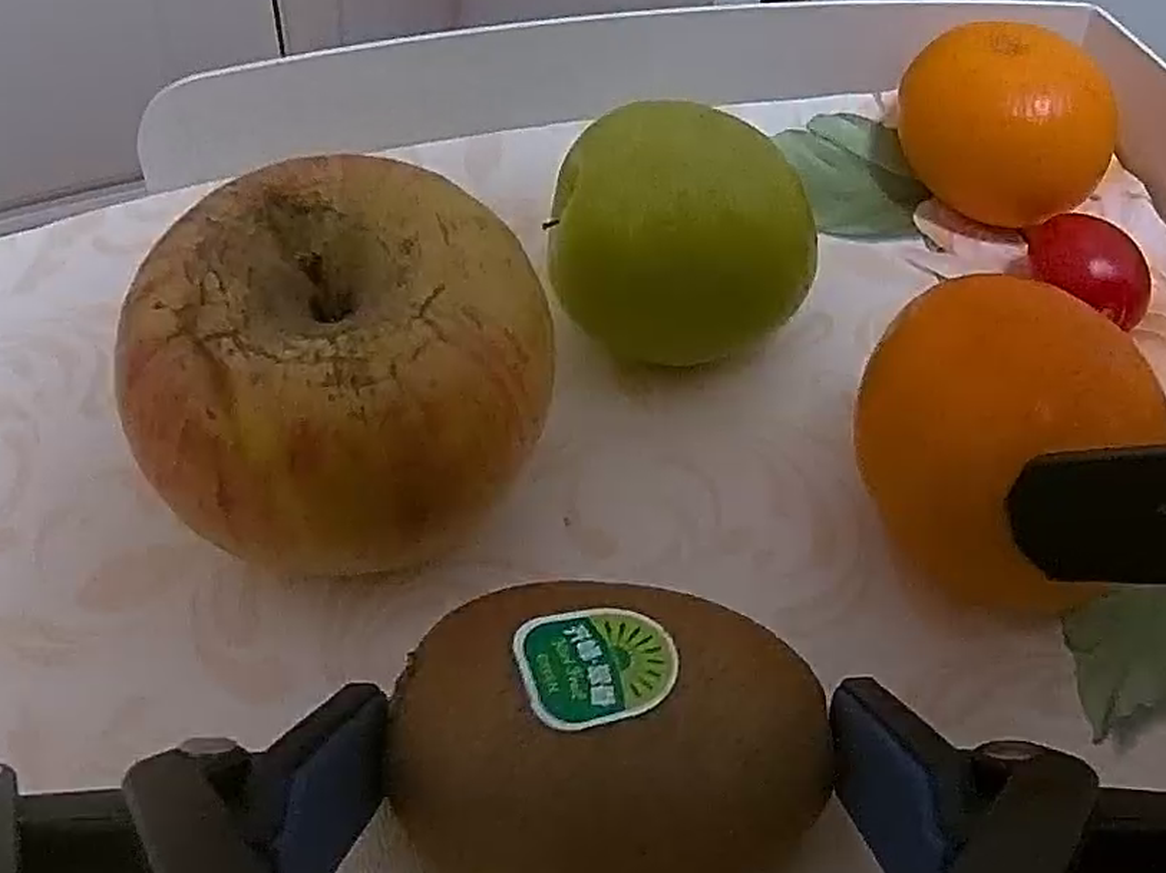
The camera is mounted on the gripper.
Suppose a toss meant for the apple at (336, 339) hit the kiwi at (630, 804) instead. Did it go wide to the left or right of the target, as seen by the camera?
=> right
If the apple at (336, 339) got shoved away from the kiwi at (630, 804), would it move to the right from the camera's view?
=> no
